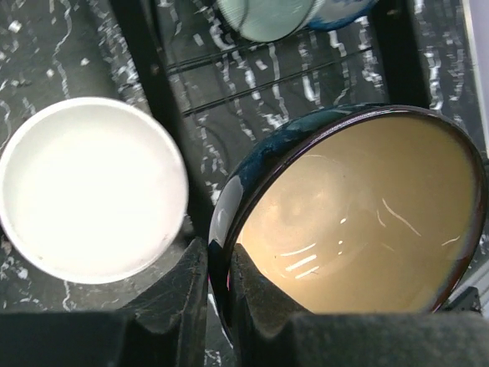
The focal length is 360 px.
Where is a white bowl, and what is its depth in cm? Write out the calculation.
Pixel: (91, 184)
Opposite edges: (91, 98), (91, 283)
Span in the image = 283 − 98 = 185 px
Real span ≈ 11.5 cm
Distance from the camera = focal length × real span ÷ span in the image = 360 × 11.5 ÷ 185 = 22.4 cm
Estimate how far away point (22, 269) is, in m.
0.256
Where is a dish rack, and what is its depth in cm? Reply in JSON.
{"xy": [187, 50], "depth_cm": 31.4}
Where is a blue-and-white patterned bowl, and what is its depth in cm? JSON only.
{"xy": [328, 18], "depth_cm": 32.9}
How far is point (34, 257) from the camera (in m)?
0.208
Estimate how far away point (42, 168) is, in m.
0.213
